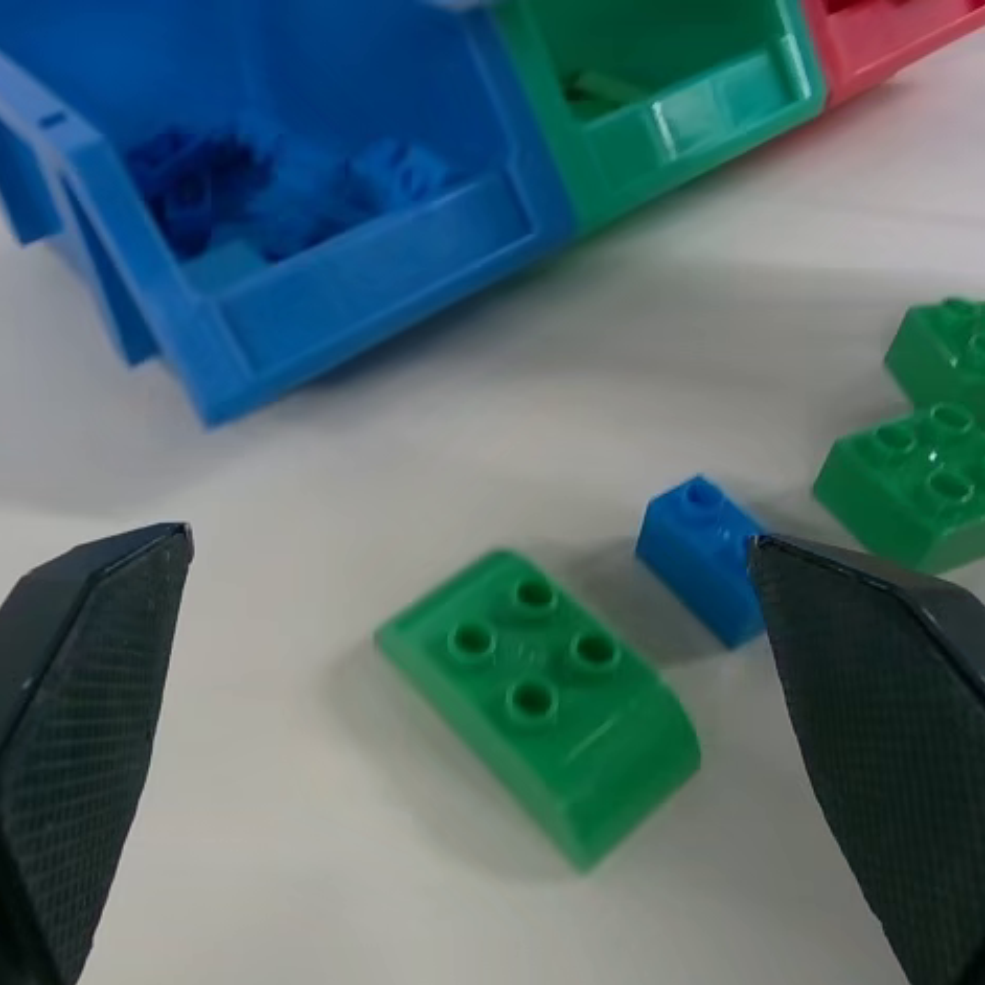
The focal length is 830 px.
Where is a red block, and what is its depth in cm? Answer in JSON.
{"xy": [868, 40], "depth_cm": 29.5}
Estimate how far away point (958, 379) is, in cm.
20.5
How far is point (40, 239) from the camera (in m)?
0.28
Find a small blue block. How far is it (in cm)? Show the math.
Position in the image: (697, 534)
Edges: (678, 596), (753, 521)
Size in the image = sqrt((753 - 678)**2 + (596 - 521)**2) = 106 px
Real size ~ 2.3 cm
Depth = focal length * real size / size in the image = 830 * 2.3 / 106 = 18.0 cm
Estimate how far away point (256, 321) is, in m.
0.20
